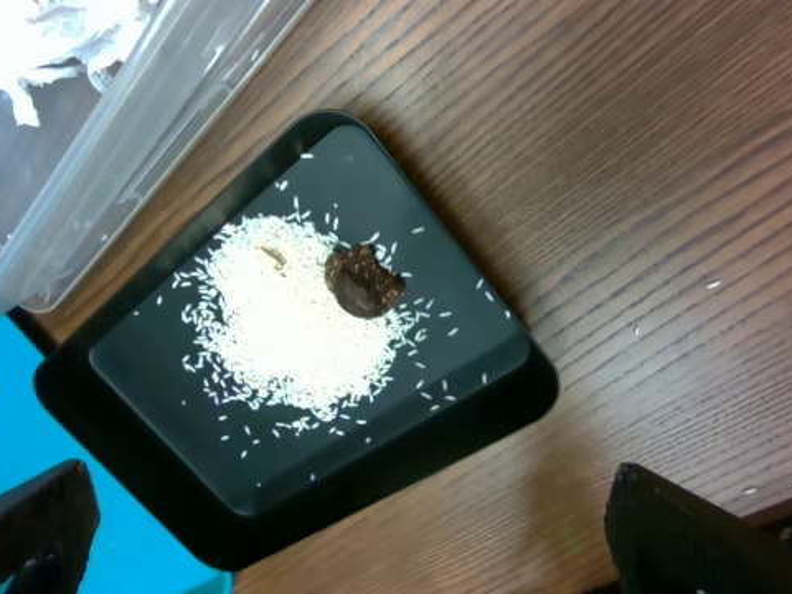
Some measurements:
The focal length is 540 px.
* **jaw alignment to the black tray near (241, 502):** Left 7.8 centimetres; down 22.5 centimetres
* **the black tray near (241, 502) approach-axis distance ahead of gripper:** 21.6 centimetres
